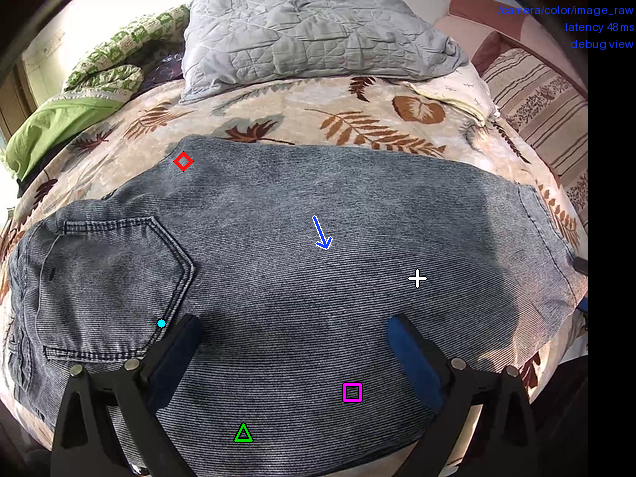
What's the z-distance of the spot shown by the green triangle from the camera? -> As far as I can tell, the spot shown by the green triangle is 76mm from the camera.
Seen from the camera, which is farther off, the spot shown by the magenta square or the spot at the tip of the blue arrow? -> When the spot shown by the magenta square and the spot at the tip of the blue arrow are compared by camera distance, the farther is the spot at the tip of the blue arrow.
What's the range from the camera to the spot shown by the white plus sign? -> The depth of the spot shown by the white plus sign is 110mm.
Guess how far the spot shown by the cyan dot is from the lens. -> Seen from the camera, the spot shown by the cyan dot lies at a depth of 105mm.
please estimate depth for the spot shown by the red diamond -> The distance between the lens and the spot shown by the red diamond is 156mm.
